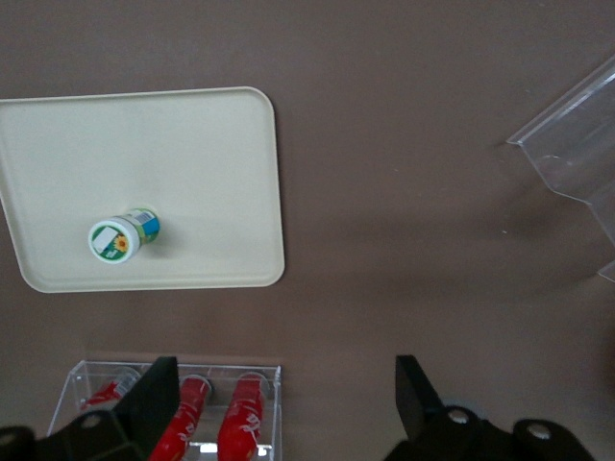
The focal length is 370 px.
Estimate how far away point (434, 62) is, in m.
0.456
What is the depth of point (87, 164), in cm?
50.0
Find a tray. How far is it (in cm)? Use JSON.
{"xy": [203, 162], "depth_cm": 49.6}
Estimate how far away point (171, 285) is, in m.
0.544
